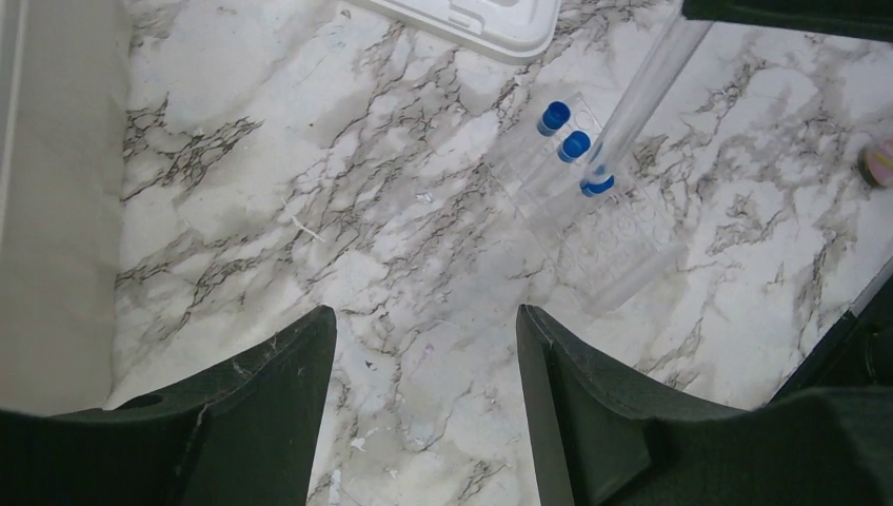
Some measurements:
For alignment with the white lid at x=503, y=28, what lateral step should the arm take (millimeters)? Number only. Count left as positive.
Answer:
-48
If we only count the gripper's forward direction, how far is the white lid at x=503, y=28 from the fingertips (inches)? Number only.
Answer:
10
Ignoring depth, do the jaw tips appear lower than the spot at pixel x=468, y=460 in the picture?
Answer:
no
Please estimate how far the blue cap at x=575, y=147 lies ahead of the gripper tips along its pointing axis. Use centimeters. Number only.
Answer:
12
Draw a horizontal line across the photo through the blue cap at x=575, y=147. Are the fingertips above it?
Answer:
no
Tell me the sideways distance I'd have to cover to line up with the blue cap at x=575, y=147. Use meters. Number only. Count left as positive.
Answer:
-0.07
